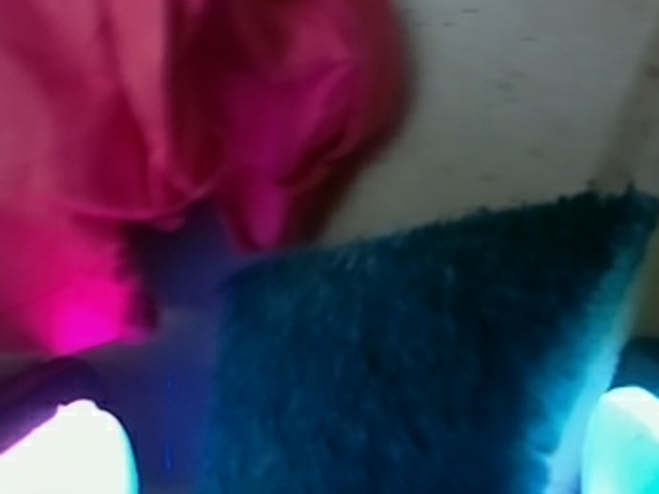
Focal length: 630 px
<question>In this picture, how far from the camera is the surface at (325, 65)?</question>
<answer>About 7.2 cm.</answer>
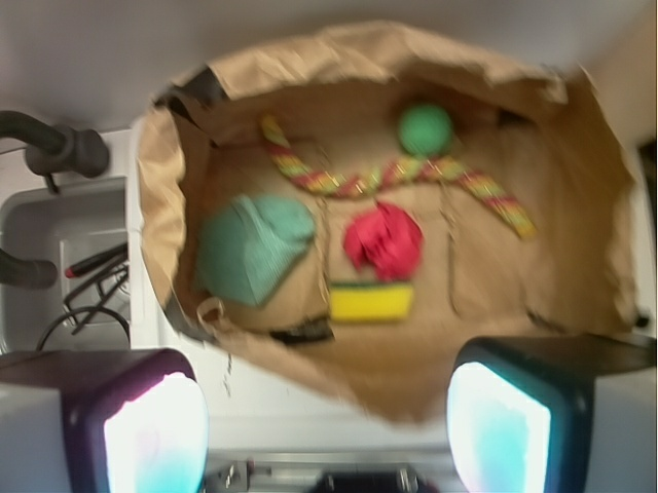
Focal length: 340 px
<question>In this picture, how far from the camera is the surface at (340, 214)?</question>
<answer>About 27.8 cm.</answer>
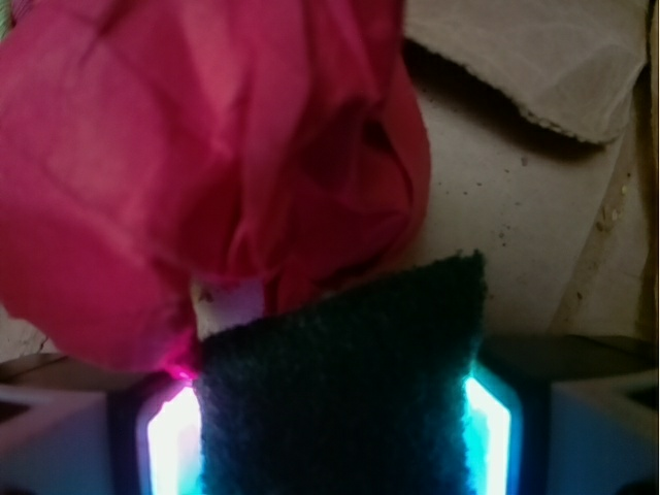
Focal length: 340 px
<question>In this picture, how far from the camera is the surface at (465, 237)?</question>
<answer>About 6.4 cm.</answer>
